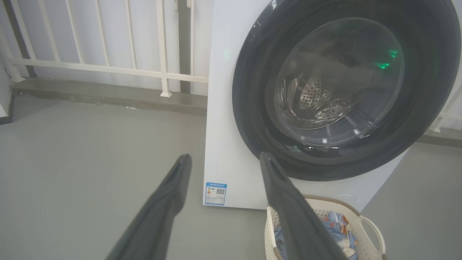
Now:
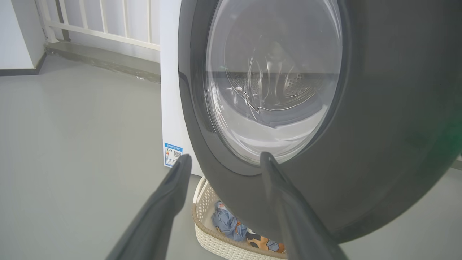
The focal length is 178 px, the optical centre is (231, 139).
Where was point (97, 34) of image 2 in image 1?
[73, 66]
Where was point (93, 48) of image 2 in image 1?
[68, 81]
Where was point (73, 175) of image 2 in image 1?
[105, 242]
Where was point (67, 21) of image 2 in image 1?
[34, 56]
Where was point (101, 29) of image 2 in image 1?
[77, 61]
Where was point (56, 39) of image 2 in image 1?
[22, 78]
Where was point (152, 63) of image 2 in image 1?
[137, 89]
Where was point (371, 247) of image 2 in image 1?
[414, 237]
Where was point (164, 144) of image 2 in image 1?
[206, 184]
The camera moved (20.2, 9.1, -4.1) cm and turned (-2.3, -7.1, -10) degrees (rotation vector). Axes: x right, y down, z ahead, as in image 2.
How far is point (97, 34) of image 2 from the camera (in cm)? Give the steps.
Match in image 1: (73, 66)
Lens distortion: too large to triangulate
Depth ≈ 134.0 cm
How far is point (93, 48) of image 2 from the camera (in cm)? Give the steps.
Match in image 1: (68, 81)
Lens distortion: too large to triangulate
Depth ≈ 149.2 cm
